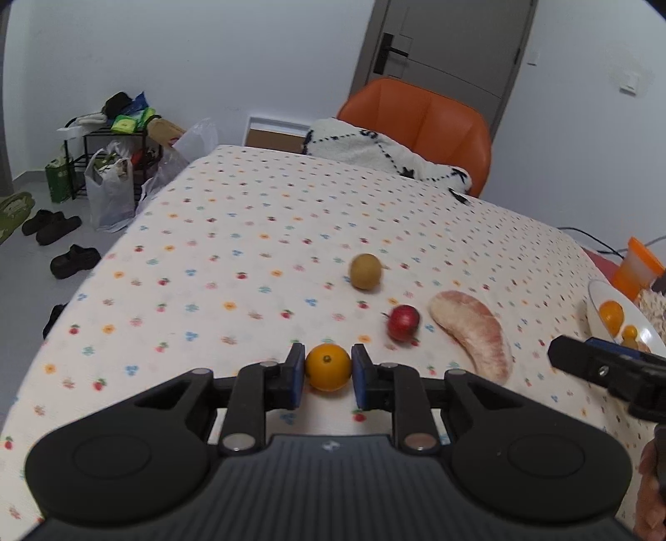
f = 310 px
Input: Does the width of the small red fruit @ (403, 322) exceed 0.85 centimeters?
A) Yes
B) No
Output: A)
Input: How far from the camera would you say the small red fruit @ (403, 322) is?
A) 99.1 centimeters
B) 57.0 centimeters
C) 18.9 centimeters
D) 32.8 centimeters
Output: C)
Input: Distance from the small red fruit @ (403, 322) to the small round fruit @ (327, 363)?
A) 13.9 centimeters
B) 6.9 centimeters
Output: B)
